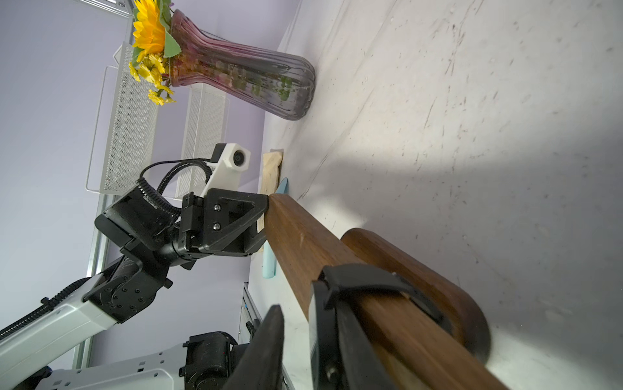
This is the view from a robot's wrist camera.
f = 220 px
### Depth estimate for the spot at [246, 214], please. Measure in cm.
The spot at [246, 214] appears at a camera distance of 23.7 cm.

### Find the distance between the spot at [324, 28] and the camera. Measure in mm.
The spot at [324, 28] lies at roughly 372 mm from the camera.

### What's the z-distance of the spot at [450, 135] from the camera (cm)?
From the lens, the spot at [450, 135] is about 15.3 cm away.

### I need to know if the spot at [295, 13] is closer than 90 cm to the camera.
yes

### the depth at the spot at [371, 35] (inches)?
From the viewpoint of this photo, the spot at [371, 35] is 9.7 in away.

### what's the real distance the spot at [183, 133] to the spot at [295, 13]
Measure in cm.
As the crow flies, the spot at [183, 133] to the spot at [295, 13] is 43.4 cm.

